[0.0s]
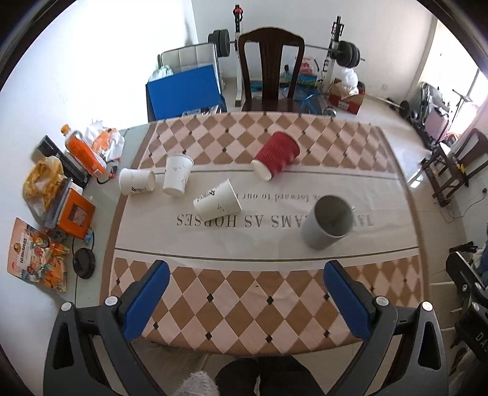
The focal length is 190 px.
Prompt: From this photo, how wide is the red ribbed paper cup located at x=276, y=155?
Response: 2.9 inches

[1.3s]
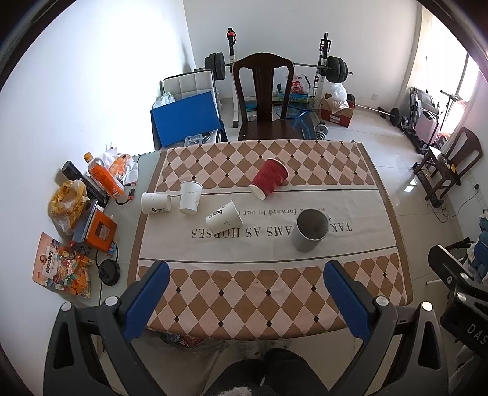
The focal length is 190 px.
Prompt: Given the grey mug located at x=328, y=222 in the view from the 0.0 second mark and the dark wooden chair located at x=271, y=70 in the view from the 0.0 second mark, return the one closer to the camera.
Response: the grey mug

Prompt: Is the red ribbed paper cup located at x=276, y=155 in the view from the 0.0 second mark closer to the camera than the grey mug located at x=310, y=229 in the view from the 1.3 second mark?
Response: yes

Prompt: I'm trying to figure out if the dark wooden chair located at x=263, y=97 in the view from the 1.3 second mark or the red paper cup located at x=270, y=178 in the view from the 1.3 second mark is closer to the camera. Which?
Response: the red paper cup

